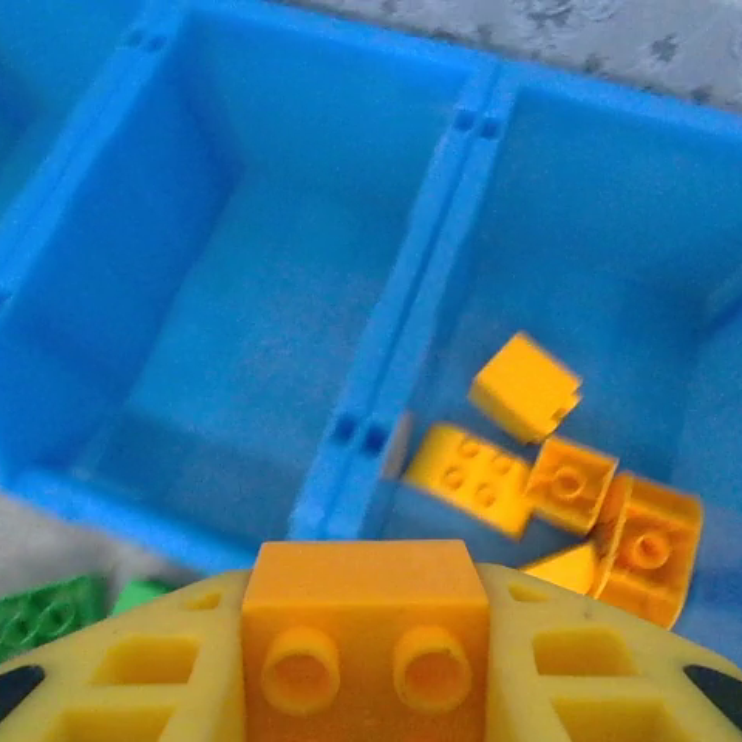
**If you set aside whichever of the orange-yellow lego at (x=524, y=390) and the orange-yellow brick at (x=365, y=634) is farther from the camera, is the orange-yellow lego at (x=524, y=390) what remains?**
no

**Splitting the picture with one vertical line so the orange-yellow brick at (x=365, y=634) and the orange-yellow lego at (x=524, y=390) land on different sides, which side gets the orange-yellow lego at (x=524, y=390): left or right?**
right

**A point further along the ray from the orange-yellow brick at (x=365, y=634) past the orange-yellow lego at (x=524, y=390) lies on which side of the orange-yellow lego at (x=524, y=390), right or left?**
right

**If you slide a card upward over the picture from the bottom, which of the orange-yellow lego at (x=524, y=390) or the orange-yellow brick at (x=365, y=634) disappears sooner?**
the orange-yellow brick

